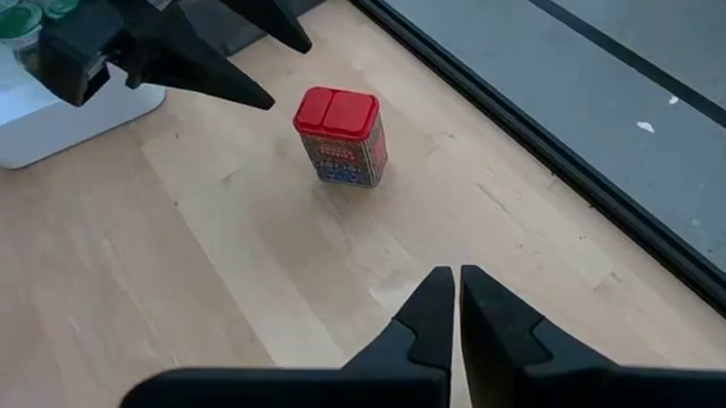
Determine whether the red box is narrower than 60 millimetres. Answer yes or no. no
